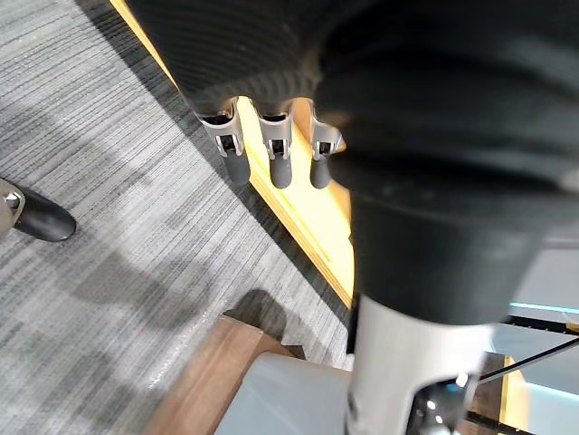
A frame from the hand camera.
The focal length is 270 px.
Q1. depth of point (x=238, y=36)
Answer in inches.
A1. Approximately 2.5 in

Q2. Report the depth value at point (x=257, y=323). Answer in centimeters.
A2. Approximately 76.1 cm

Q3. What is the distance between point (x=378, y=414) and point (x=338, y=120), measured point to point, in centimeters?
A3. Approximately 7.3 cm

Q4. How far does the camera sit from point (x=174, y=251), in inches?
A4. Approximately 24.4 in

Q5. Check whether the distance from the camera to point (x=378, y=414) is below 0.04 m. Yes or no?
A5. No

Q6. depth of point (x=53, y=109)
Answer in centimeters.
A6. Approximately 49.3 cm

